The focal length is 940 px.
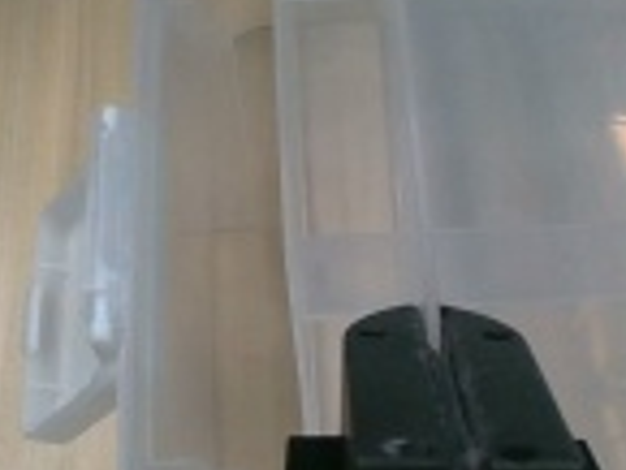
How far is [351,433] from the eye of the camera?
0.282 ft

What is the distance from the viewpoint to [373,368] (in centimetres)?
10.0

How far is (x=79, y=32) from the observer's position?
1.255ft

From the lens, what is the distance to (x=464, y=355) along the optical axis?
0.105 metres

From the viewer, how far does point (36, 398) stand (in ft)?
0.774

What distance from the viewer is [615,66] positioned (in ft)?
0.805

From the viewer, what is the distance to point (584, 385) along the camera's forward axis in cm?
20.9

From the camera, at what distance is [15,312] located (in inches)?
12.33

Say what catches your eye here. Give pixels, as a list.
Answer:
- latch (75, 316)
